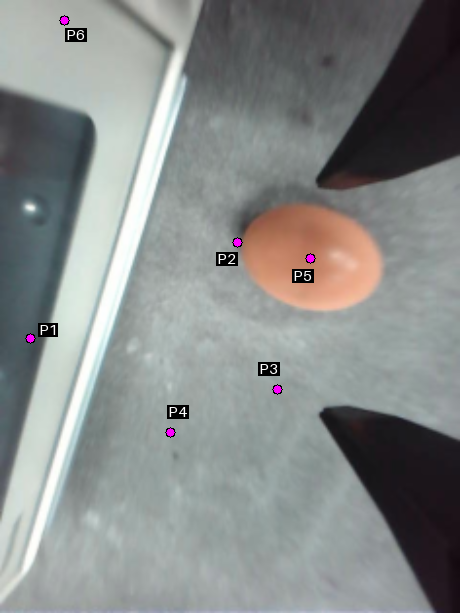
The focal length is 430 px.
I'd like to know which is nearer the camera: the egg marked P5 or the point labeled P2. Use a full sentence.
Of the egg marked P5 and the point labeled P2, the camera is closer to the egg marked P5.
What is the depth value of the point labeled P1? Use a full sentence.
The distance from the camera to the point labeled P1 is 17.7 cm.
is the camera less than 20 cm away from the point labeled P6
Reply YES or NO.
YES
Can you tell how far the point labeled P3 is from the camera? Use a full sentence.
The point labeled P3 lies at roughly 22.4 cm from the camera.
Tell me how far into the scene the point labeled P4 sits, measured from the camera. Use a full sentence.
Looking through the camera, the point labeled P4 is about 24.8 cm away.
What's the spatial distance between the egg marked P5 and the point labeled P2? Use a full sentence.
The actual distance between the egg marked P5 and the point labeled P2 is close to 5.3 cm.
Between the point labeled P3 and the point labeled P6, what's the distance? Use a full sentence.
The point labeled P3 and the point labeled P6 sit about 17.7 cm from each other.
